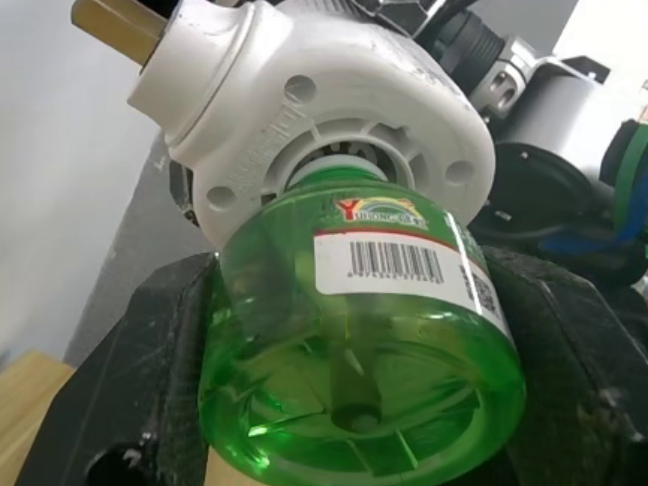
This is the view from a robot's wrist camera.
In this image, the depth of point column 214, row 349 is roughly 0.074 m.
In this image, the depth of the bottle at column 367, row 340 is roughly 0.068 m.
In this image, the depth of point column 279, row 365 is roughly 0.072 m.
In this image, the depth of point column 475, row 405 is roughly 0.078 m.
